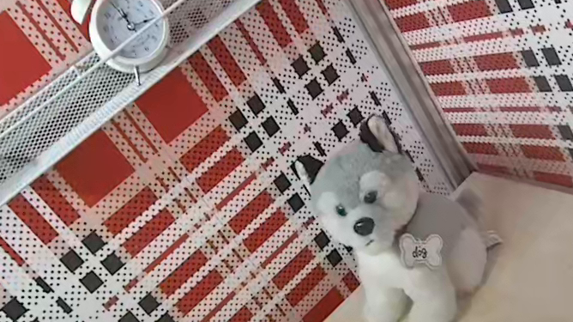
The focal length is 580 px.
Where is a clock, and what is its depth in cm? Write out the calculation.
Position in the image: (123, 17)
Edges: (93, 44), (158, 0)
Size in pixels = sqrt((158 - 93)^2 + (44 - 0)^2) = 78 px
True size ≈ 7.9 cm
Depth = focal length * true size / size in pixels = 580 * 7.9 / 78 = 58.7 cm
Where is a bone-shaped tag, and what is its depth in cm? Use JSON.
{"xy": [421, 253], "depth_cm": 62.6}
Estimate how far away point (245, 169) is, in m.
0.780
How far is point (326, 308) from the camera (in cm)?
87.3
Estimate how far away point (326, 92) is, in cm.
81.5
